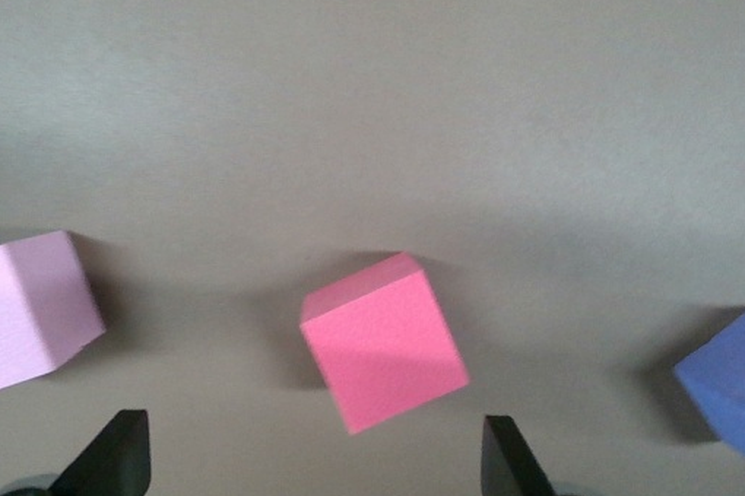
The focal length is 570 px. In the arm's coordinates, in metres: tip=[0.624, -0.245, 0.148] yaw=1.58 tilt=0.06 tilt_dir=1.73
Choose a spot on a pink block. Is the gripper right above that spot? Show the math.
Pink block: pixel (374, 331)
Spot straight below the gripper: (317, 349)
Gap right in the picture ≈ 0.027 m
Gap up in the picture ≈ 0.007 m
Picture right, in the arm's axes = (cos(yaw), sin(yaw)) = (cos(1.58), sin(1.58)) = (-0.009, 1.000)
Picture up, in the arm's axes = (-sin(yaw), cos(yaw)) = (-1.000, -0.009)
Move = gap right × picture right + gap up × picture up = 0.027 × (-0.009, 1.000) + 0.007 × (-1.000, -0.009) = (-0.007, 0.027) m
Target = tip + move = (0.624, -0.245) + (-0.007, 0.027) = (0.617, -0.218) m
Length of the move = √((-0.007)² + 0.027²) = 0.028 m
Lined up (within 0.02 m)? 0.028 ≥ 0.02, so no
